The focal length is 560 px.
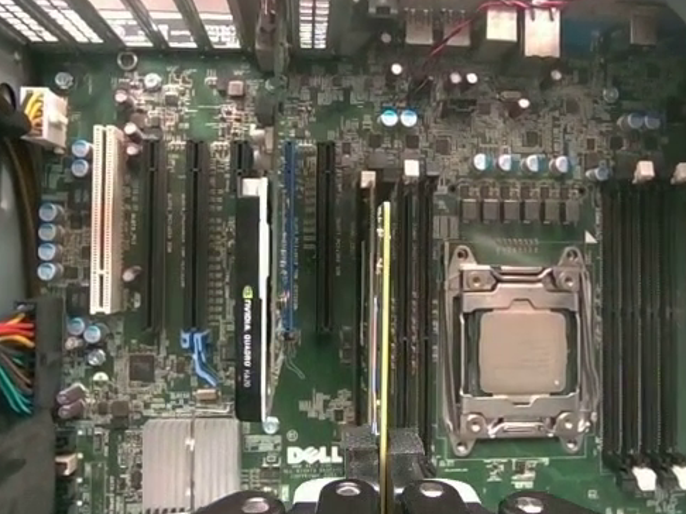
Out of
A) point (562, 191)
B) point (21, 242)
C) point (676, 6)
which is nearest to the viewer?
point (676, 6)

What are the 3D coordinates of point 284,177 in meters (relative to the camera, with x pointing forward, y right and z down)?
(0.268, -0.028, -0.038)

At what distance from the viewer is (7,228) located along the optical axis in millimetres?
249

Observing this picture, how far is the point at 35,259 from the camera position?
25.7 centimetres

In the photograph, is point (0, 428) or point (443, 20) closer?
point (0, 428)

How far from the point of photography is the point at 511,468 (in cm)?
28.0

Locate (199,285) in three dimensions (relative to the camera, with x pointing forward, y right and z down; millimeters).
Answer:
(266, -68, 14)

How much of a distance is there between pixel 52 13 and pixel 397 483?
220 millimetres

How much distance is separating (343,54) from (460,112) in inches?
2.54

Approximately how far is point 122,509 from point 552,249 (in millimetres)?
244

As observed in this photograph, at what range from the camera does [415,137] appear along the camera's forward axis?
0.276 meters

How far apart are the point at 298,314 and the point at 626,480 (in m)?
0.178

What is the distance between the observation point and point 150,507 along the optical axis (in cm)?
25.9

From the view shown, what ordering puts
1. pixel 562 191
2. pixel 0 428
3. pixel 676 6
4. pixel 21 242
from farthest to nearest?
1. pixel 562 191
2. pixel 21 242
3. pixel 676 6
4. pixel 0 428

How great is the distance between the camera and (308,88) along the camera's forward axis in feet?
0.894

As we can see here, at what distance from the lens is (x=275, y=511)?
10.6 centimetres

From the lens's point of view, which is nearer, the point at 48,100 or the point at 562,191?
the point at 48,100

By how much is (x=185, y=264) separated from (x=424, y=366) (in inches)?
4.89

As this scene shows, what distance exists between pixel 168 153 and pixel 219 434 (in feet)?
0.443

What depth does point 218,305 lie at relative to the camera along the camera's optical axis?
269 mm

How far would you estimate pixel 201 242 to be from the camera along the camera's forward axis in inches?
10.45

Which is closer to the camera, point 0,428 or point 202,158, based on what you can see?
point 0,428

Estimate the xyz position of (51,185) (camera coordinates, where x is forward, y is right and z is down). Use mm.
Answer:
(263, -138, -34)
